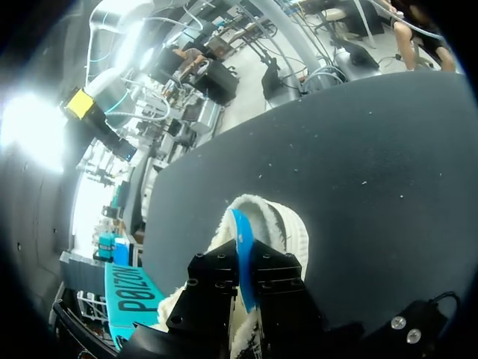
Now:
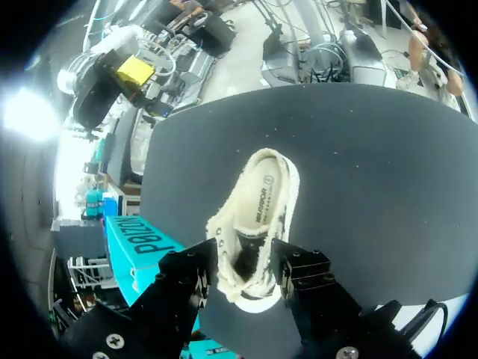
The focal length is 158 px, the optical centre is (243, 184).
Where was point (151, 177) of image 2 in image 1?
[151, 229]
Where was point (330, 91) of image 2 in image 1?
[334, 96]
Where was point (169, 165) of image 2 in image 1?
[164, 218]
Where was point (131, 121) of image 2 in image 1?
[142, 170]
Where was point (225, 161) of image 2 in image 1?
[214, 214]
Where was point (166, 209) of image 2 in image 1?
[162, 265]
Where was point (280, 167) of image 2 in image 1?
[270, 219]
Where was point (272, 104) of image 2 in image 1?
[264, 132]
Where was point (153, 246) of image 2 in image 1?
[140, 304]
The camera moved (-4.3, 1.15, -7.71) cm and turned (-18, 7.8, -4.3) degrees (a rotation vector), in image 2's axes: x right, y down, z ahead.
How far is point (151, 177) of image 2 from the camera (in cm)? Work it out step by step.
Match in image 1: (151, 229)
Lens distortion: too large to triangulate
Depth by eye ≈ 49.9 cm
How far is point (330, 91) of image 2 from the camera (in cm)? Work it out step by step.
Match in image 1: (334, 96)
Lens distortion: too large to triangulate
Depth by eye ≈ 20.3 cm
